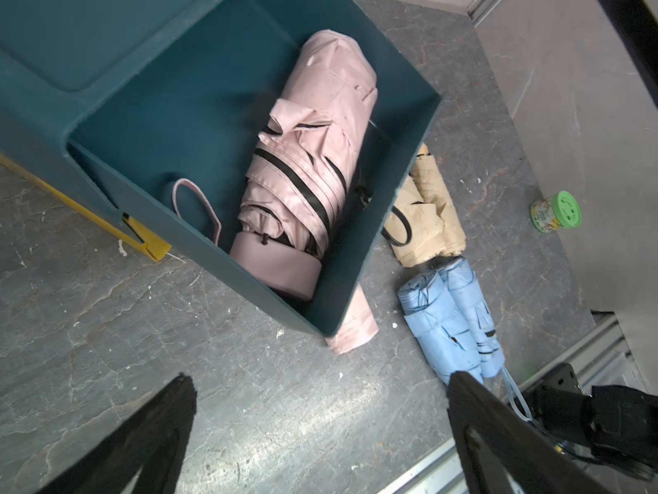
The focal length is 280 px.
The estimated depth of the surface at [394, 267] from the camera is 16.2 inches.
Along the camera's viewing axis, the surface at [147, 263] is 11.1 inches out.
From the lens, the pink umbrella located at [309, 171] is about 6.3 inches away.
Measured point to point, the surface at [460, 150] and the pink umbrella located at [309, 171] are 18.8 inches apart.
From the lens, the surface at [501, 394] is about 17.3 inches away.
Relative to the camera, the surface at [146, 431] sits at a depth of 2.8 inches.
